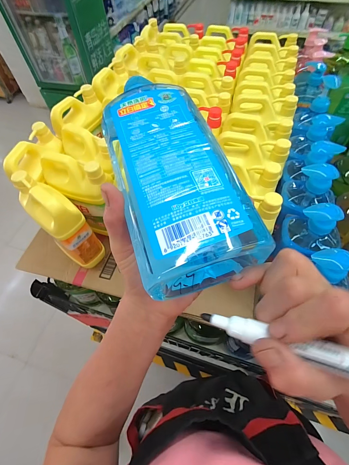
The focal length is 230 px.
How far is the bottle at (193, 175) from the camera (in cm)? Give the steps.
Endpoints: (130, 78), (227, 280)
True size ~ 18.8 cm
Apparent size = sqrt((227 - 130)**2 + (280 - 78)**2) = 224 px
Depth = focal length * true size / apparent size = 230 * 18.8 / 224 = 19.3 cm
